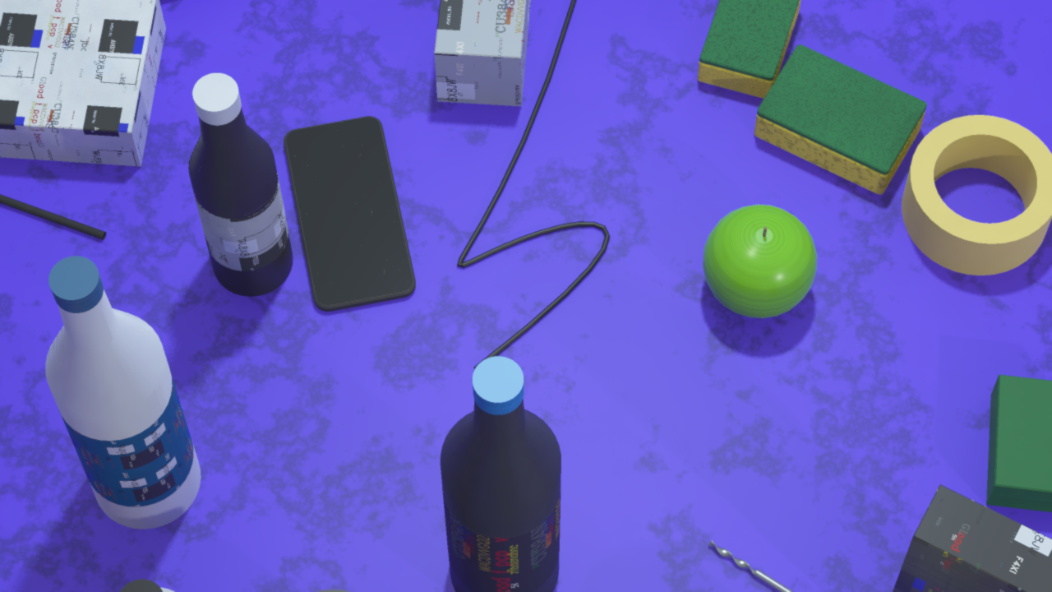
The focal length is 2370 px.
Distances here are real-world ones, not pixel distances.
Q1. How far does pixel x=597, y=334 sit from pixel x=730, y=423? Roughly is fine. Spell it out.
A1. Twelve centimetres.

Q2. Please estimate how far the bottle at x=501, y=489 lies from pixel x=3, y=210. Roughly is fine. Spell it out.
A2. Fifty-four centimetres.

Q3. Would you say pixel x=21, y=556 lies more than 87 centimetres from where the camera is? True or false?
A3. True.

Q4. Estimate depth: the bottle at x=501, y=489. Roughly is fine. Spell it out.
A4. One hundred forty-five centimetres.

Q5. What is the distance between the camera and pixel x=597, y=334? Roughly is fine. Spell it out.
A5. One hundred seventy-three centimetres.

